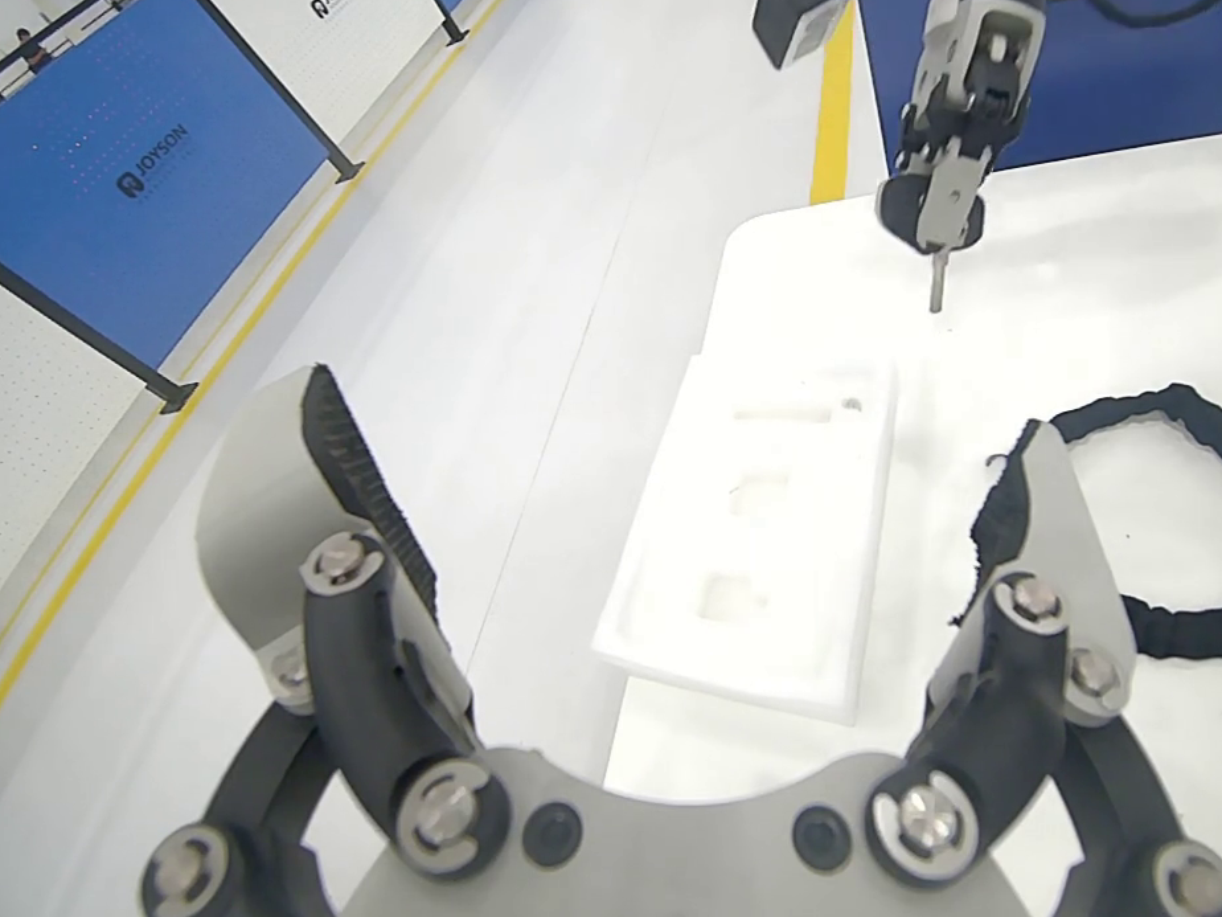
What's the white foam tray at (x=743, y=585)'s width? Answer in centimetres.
20.4 centimetres wide.
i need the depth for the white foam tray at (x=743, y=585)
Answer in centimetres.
The white foam tray at (x=743, y=585) sits about 48.8 centimetres away.
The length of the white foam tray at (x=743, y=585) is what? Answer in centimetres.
28.6 centimetres.
